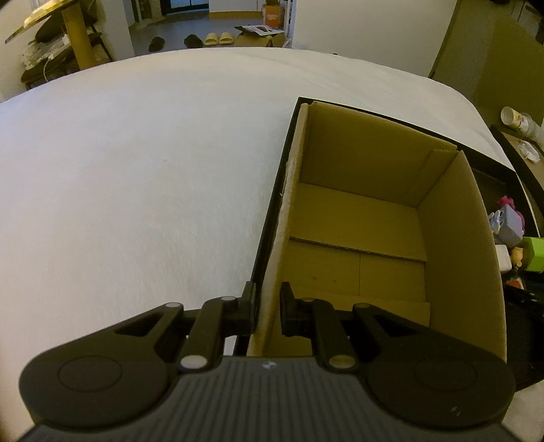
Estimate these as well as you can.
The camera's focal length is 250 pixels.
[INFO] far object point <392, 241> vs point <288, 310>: Point <392, 241>
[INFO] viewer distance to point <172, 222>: 24 cm
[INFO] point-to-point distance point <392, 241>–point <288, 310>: 17 cm
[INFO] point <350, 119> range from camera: 19 cm
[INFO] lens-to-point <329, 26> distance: 105 cm
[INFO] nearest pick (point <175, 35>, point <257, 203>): Point <257, 203>
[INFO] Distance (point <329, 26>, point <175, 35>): 138 cm
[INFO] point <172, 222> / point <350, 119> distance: 19 cm
